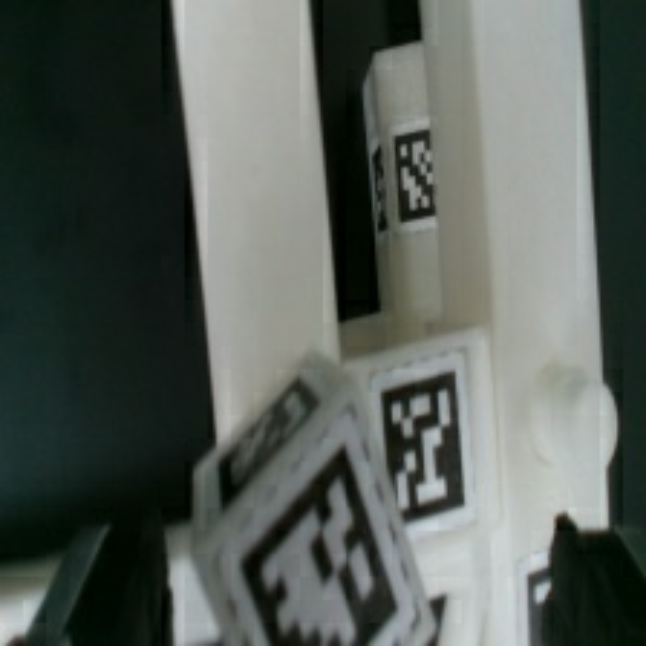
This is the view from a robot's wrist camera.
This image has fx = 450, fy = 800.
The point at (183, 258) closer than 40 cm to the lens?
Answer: Yes.
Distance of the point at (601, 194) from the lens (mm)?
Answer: 233 mm.
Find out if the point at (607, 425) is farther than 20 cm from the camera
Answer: No.
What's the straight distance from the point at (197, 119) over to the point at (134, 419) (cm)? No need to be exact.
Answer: 12 cm.
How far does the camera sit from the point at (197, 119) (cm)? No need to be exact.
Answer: 10 cm.
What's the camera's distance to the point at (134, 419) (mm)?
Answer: 195 mm.
